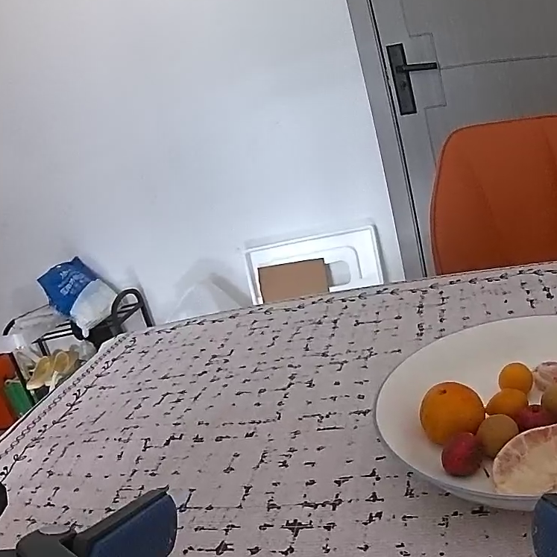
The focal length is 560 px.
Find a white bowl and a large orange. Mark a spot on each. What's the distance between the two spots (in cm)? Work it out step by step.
White bowl: pixel (470, 356), depth ≈ 40.7 cm
Large orange: pixel (449, 410), depth ≈ 33.5 cm
Difference in the image plane ≈ 4.4 cm
Depth difference = 40.7 - 33.5 = 7.2 cm
Straight-line distance = sqrt(difference in the image plane^2 + depth difference^2) = sqrt(4.4^2 + 7.2^2) = 8.4 cm
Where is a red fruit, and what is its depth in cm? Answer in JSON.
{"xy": [461, 454], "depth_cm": 30.8}
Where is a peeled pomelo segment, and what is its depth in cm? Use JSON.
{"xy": [536, 461], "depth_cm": 29.5}
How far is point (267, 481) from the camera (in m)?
0.367
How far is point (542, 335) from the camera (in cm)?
40.4
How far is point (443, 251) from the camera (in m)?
0.799
